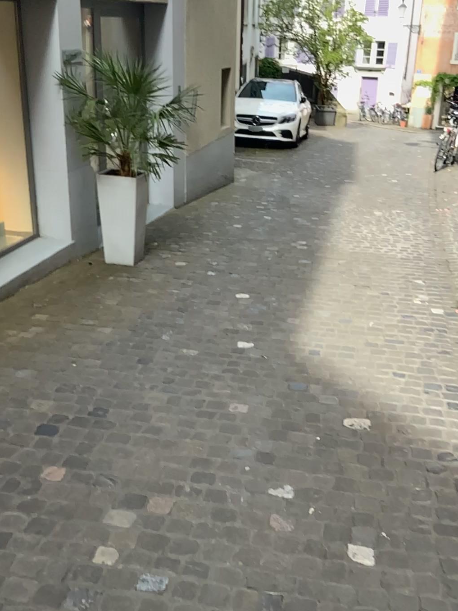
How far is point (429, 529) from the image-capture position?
2.62m

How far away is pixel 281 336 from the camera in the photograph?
439cm

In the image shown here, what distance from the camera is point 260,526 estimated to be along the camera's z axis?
2.60 metres

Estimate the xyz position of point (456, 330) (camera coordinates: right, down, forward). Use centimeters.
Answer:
(146, 16, 461)

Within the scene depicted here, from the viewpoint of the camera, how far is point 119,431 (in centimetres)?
319

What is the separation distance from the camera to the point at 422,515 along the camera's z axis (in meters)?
2.70

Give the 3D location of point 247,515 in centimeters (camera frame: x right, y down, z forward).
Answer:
(7, 77, 265)

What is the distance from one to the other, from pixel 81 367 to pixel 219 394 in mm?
777

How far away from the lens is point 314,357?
162 inches

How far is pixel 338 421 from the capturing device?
3.39 m

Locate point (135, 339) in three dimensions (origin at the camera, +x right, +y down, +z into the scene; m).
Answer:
(-0.54, 0.20, 4.22)

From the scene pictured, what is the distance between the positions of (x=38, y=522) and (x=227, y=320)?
229cm

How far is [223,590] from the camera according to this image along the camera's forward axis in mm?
2280

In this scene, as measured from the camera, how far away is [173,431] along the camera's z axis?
321 cm

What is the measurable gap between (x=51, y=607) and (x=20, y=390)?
1517 mm
